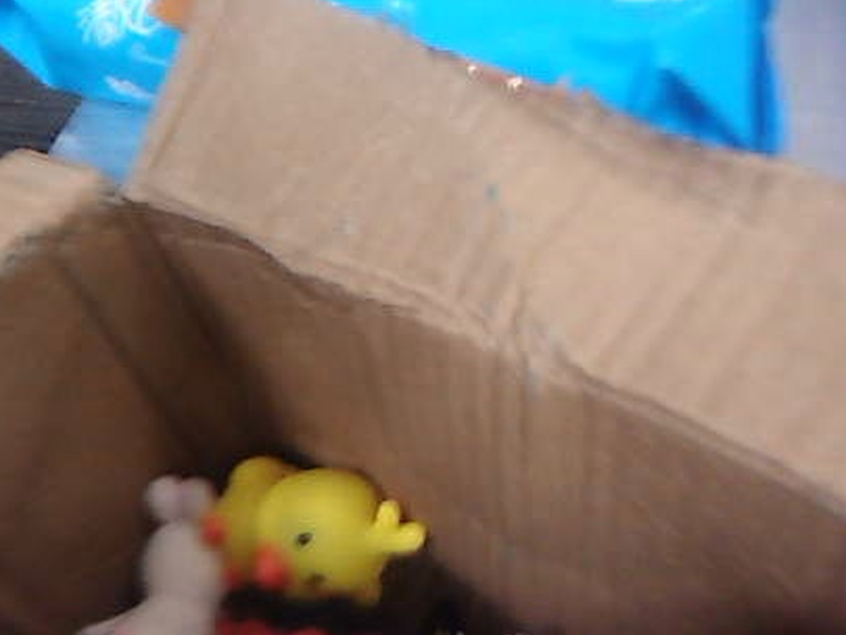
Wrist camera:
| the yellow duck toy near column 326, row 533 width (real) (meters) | 0.03 |
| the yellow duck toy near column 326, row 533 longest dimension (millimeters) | 46 |
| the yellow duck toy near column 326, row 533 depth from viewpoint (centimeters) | 25 |
